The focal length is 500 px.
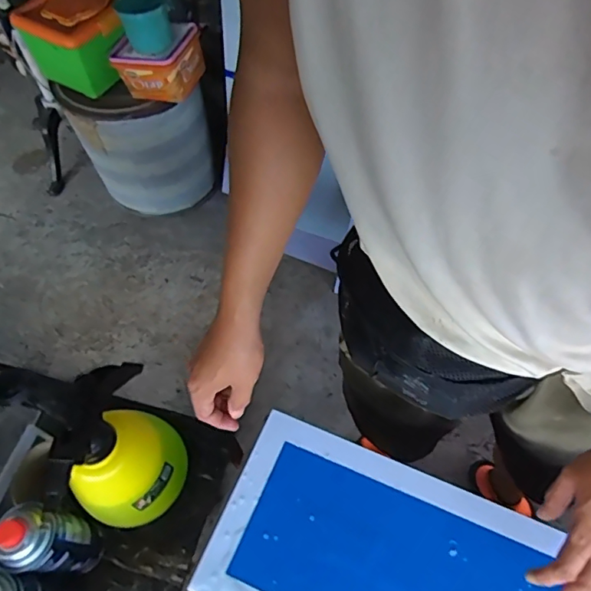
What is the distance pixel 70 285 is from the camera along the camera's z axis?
1.612 meters

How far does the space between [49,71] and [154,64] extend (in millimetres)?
332

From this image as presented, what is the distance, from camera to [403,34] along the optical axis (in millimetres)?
243

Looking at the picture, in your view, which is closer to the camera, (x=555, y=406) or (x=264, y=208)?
(x=264, y=208)

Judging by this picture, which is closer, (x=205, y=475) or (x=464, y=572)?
(x=464, y=572)

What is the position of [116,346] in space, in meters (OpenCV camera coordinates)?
(-0.515, 0.144, 1.486)

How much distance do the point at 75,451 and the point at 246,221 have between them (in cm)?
29.1

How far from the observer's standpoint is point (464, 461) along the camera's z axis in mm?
1291

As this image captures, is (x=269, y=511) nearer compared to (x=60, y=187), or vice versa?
(x=269, y=511)

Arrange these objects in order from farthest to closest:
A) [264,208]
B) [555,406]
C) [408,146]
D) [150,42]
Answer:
1. [150,42]
2. [555,406]
3. [264,208]
4. [408,146]

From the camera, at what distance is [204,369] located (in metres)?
0.528

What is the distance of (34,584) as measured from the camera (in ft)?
1.985

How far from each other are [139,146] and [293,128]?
1115 mm

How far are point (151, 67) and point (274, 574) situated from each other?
1170 millimetres

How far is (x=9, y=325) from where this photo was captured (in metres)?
1.522

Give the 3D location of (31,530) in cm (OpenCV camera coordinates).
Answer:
(-28.4, 25.3, 57.0)

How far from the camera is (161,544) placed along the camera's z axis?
714 mm

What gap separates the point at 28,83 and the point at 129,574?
2067 millimetres

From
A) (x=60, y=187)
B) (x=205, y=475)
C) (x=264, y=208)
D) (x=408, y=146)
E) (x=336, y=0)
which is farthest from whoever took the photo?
(x=60, y=187)

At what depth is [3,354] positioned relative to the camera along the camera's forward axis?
4.872 feet

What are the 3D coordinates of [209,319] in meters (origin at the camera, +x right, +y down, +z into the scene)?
(-0.263, 0.071, 1.561)

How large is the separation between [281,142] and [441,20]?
234mm

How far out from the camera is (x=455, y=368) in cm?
45.7
